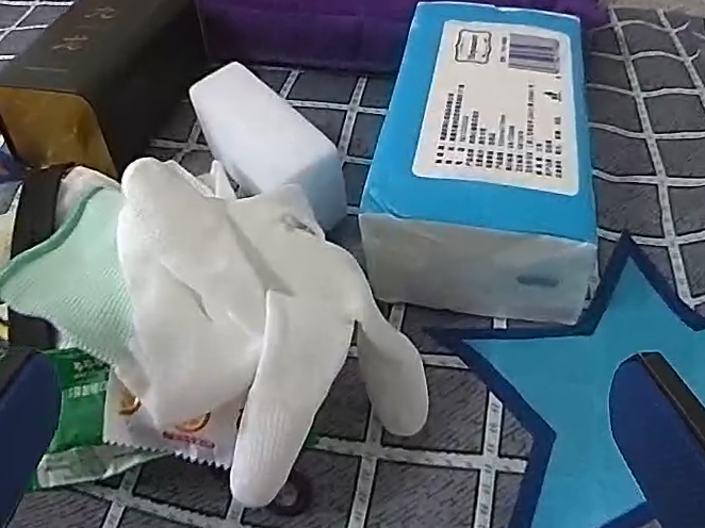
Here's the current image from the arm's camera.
To guard the green packet at (77,458) against a sideways collision with the blue tissue pack, on which side of the green packet at (77,458) should a bumper go, right or left?
Right.
If the blue star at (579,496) tows the white sponge block at (266,146) behind it, which way is the pair heading in the image, right or left?
Right.
From which side should air be blown at the blue star to move it away from the photo's middle, right or left?
Left.
In this frame rotated by 180 degrees, is the green packet at (77,458) to the left or right of the white sponge block at (266,146)?
Right.
